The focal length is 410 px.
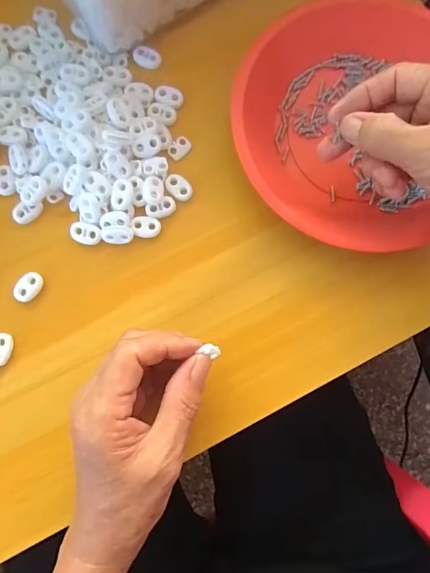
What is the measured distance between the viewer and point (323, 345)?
0.306 meters

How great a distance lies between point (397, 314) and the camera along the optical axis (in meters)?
0.306

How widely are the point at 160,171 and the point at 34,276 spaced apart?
0.119m

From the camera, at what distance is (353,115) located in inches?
10.20

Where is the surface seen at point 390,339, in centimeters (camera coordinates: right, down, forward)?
(12.9, 3.9, 30.3)

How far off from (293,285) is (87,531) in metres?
0.206

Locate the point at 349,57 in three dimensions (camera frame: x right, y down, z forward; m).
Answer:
(0.107, -0.182, 0.328)

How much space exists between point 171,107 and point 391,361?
0.708 metres

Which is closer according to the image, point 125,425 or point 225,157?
point 125,425

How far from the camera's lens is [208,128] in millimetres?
317

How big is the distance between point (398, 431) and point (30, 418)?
730 millimetres

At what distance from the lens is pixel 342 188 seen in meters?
0.316

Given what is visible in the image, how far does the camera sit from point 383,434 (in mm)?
805

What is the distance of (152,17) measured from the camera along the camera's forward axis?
0.303 m

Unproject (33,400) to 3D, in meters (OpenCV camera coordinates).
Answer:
(-0.130, 0.081, 0.295)

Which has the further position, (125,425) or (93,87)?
(93,87)

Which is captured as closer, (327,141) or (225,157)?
(327,141)

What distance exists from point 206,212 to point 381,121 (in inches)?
5.22

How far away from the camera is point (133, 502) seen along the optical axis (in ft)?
0.731

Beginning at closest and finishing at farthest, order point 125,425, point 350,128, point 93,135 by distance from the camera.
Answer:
1. point 125,425
2. point 350,128
3. point 93,135

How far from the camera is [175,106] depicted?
317 millimetres

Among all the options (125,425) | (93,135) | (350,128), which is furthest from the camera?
(93,135)

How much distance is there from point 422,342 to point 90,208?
1.372 feet
